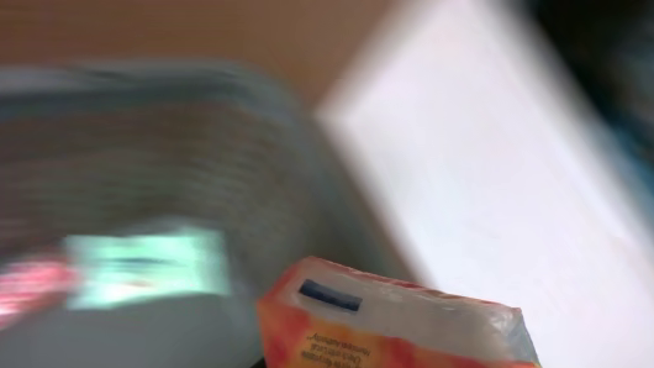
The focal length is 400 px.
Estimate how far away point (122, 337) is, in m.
0.436
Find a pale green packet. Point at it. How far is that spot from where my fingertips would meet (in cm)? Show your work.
Where the fingertips would meet: pixel (381, 365), depth ≈ 9.5 cm
Pale green packet: pixel (142, 267), depth ≈ 47.3 cm
Ahead = object depth − fingertip depth = 47.3 − 9.5 = 37.8 cm
Right of the fingertips ≈ -28.8 cm
Down from the fingertips ≈ 1.9 cm
Total distance = √(ahead² + right² + down²) = √(37.8² + (-28.8)² + 1.9²) = 47.6 cm
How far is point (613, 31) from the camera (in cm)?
49.9
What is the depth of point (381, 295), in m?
0.075
